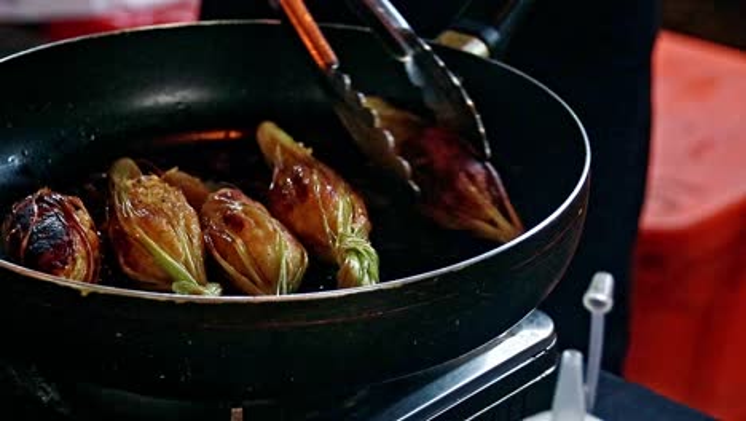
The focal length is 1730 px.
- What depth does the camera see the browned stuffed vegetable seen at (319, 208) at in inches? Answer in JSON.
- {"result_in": 31.6}
